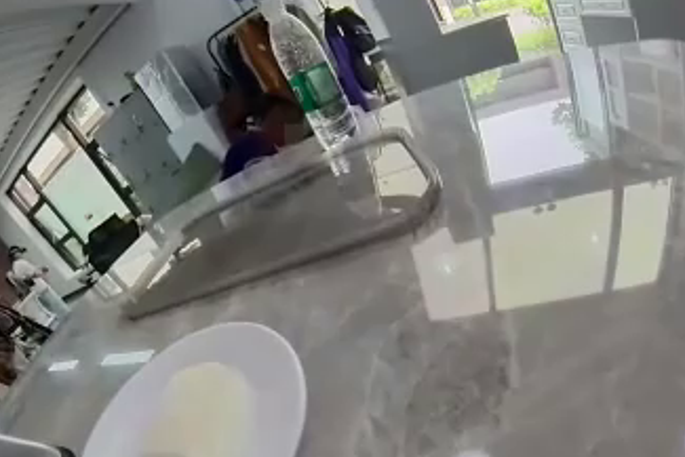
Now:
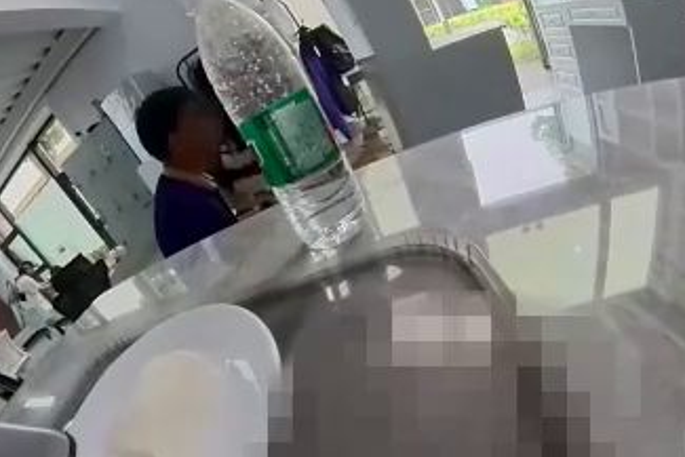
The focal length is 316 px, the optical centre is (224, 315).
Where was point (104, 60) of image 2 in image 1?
[136, 34]
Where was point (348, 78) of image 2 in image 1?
[370, 58]
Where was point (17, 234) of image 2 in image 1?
[44, 203]
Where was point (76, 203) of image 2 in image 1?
[104, 171]
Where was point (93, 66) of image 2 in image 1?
[126, 40]
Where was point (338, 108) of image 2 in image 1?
[358, 85]
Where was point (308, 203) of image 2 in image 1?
[326, 121]
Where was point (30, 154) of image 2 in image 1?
[59, 124]
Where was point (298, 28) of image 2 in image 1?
[323, 9]
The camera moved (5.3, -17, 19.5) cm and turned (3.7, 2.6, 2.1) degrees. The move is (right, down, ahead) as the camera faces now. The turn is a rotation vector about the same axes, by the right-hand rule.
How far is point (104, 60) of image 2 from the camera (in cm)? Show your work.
Match in image 1: (136, 34)
Lens distortion: too large to triangulate
Depth ≈ 251.6 cm
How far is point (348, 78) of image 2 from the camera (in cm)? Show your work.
Match in image 1: (370, 58)
Lens distortion: too large to triangulate
Depth ≈ 202.1 cm
